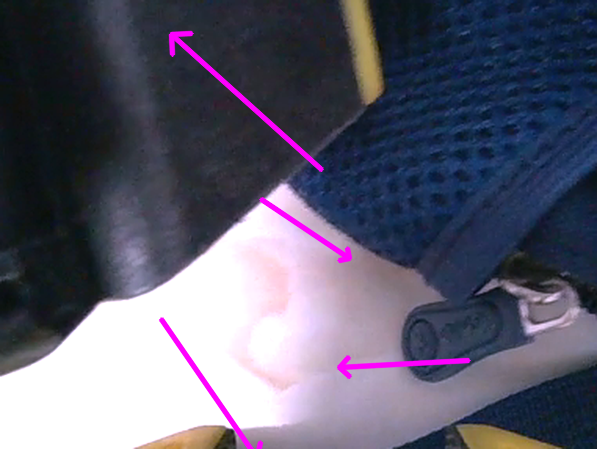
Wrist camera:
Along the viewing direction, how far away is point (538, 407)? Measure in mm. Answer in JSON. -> {"value_mm": 109}
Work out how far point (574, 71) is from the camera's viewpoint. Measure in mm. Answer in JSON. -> {"value_mm": 74}
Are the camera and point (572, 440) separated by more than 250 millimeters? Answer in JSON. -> {"value": false}
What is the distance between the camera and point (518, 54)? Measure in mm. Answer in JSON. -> {"value_mm": 77}
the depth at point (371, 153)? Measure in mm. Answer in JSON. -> {"value_mm": 87}
